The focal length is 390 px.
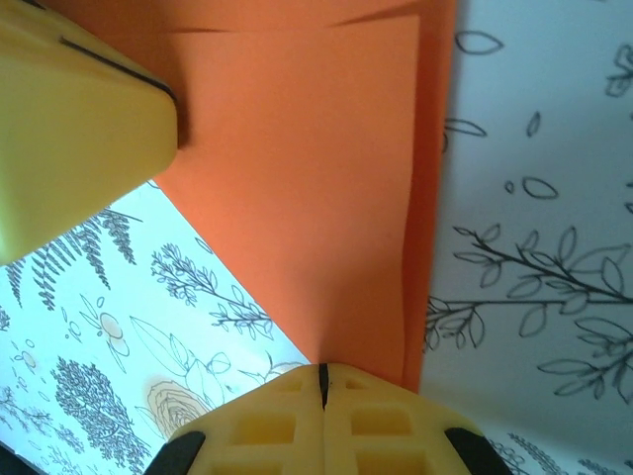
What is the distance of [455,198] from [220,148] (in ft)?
0.159

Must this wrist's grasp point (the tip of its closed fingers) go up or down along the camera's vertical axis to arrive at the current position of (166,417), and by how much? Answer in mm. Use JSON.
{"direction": "down", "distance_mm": 30}

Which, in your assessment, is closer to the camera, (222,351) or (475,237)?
(475,237)

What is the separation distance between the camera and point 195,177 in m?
0.087

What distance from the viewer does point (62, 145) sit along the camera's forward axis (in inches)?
2.43

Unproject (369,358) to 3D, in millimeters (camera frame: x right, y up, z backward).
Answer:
(11, -27, -85)

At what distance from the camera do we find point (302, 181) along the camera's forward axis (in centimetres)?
7.5

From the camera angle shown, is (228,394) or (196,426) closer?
(196,426)

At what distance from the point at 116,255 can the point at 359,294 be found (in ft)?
0.257

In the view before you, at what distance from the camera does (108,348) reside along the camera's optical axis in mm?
139

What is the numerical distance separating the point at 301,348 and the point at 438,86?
0.065 m

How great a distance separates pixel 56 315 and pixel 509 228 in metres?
0.160

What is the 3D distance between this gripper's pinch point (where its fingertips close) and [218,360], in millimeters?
36

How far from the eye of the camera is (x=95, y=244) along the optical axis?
11.8cm

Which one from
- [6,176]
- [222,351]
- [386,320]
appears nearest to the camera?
[6,176]

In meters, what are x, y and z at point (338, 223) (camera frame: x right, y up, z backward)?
(0.004, 0.003, -0.075)

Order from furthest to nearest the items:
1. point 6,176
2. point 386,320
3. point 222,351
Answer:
1. point 222,351
2. point 386,320
3. point 6,176

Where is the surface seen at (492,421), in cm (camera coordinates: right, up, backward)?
(3.5, -3.8, -7.8)

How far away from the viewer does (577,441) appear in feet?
0.236

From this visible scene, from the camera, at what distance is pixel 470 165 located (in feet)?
0.205

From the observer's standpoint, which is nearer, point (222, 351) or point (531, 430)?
point (531, 430)

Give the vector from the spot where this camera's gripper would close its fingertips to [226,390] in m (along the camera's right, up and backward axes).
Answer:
(-0.029, -0.010, -0.022)

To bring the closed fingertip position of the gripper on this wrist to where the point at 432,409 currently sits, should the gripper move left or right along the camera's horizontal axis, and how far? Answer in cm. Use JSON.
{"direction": "right", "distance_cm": 1.9}

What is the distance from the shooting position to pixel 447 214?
0.067 metres

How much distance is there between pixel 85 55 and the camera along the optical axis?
0.068m

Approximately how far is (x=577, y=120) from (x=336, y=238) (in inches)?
1.71

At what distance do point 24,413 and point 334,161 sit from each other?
0.788ft
